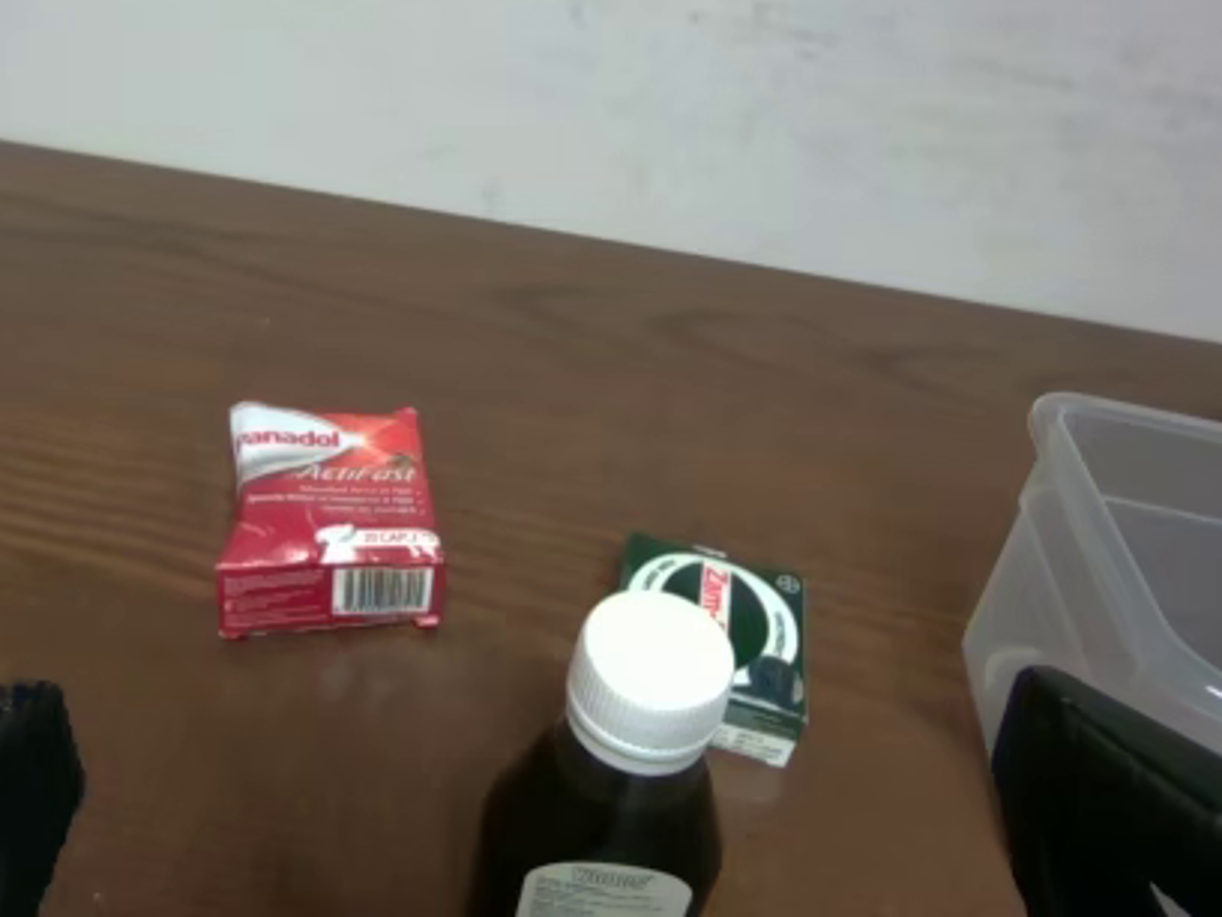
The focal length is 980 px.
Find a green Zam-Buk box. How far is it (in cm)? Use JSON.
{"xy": [750, 597], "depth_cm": 31.7}
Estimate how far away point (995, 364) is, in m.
0.548
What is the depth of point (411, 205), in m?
0.612
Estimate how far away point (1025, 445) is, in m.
0.478
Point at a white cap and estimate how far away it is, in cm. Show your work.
Pixel: (648, 681)
Edges: (627, 771), (670, 597)
Apparent span = sqrt((670 - 627)^2 + (771 - 597)^2) = 179 px
True span ≈ 3.3 cm
Distance = focal length * true span / apparent span = 980 * 3.3 / 179 = 18.1 cm
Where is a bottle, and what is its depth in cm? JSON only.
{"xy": [603, 816], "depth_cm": 18.6}
